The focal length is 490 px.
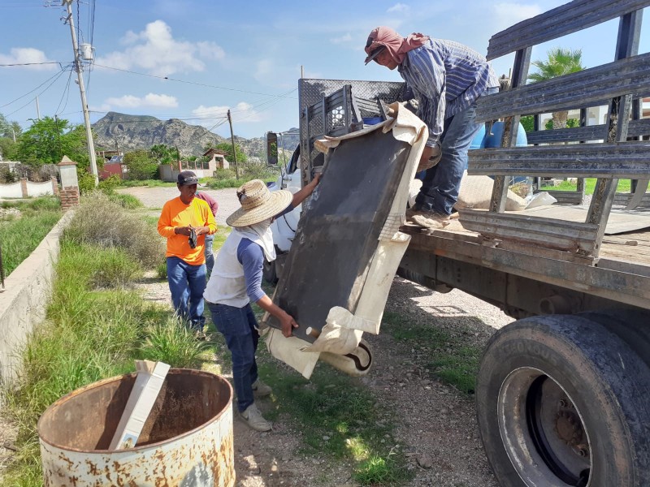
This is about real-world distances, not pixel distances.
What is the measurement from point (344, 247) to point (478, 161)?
89 cm

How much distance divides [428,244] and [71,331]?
3.29 m

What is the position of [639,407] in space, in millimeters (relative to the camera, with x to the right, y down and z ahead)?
(1179, 616, 1829)

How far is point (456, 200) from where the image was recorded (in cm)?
364

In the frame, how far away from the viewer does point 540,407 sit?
2496mm

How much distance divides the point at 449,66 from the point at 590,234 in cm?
185

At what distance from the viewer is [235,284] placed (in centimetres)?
337

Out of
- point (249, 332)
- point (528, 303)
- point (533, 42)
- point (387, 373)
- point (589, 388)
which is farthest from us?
point (387, 373)

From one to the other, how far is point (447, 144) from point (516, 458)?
2.06 metres

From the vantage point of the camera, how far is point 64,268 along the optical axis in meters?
6.59

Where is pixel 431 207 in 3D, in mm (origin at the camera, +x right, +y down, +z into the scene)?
(779, -266, 3588)

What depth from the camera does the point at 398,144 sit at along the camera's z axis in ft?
9.44

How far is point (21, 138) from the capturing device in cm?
4006

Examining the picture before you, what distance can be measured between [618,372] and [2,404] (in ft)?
11.4

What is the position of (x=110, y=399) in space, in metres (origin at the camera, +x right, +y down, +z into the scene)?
(-1.15, 0.84, 2.62)

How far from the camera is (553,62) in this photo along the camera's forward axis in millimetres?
22828

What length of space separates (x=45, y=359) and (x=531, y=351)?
11.0ft

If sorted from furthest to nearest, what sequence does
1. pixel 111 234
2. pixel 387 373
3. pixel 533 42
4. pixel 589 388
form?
pixel 111 234 → pixel 387 373 → pixel 533 42 → pixel 589 388

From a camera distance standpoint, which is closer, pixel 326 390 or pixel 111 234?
pixel 326 390

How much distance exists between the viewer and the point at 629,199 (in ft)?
11.6

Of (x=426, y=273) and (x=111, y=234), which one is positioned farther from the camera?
(x=111, y=234)

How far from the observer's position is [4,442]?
114 inches

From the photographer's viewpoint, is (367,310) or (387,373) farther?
(387,373)
